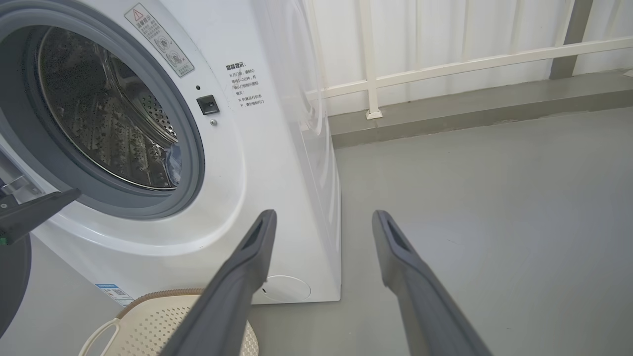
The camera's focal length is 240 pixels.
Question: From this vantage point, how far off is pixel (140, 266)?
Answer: Around 46.4 centimetres.

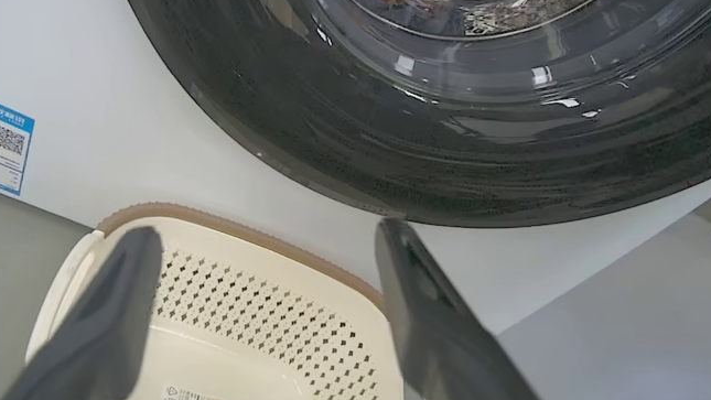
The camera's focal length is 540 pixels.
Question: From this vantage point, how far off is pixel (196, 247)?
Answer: Around 45.2 centimetres.

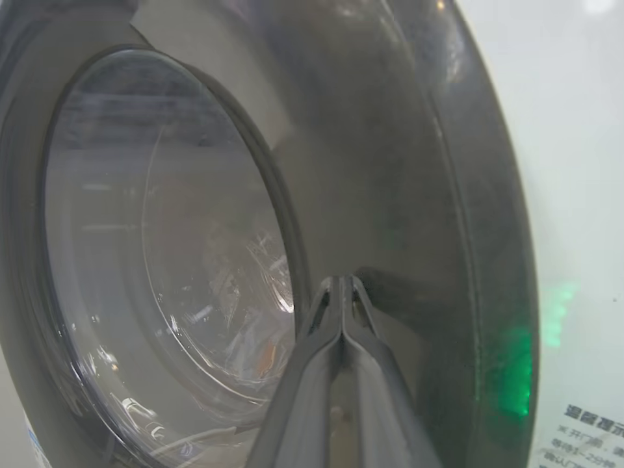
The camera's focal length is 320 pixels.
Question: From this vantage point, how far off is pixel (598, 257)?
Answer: Around 8.5 centimetres.

